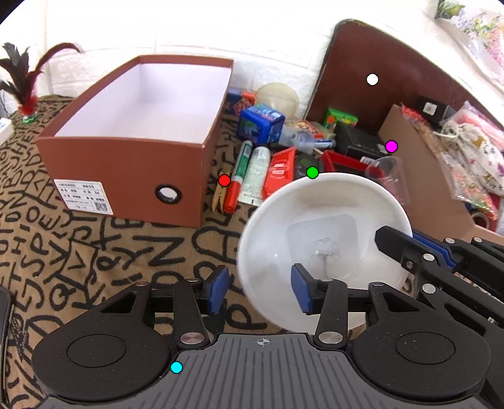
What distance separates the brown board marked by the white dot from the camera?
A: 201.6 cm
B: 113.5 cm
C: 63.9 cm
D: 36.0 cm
D: 36.0 cm
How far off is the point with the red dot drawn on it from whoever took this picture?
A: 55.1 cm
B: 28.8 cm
B: 28.8 cm
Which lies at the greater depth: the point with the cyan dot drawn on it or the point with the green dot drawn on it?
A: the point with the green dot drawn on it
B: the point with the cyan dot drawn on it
A: the point with the green dot drawn on it
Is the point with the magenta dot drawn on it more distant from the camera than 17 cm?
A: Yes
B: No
A: Yes
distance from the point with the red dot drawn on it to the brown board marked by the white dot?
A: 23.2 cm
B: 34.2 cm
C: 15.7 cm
B: 34.2 cm
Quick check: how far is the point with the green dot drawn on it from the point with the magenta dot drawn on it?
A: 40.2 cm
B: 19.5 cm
B: 19.5 cm
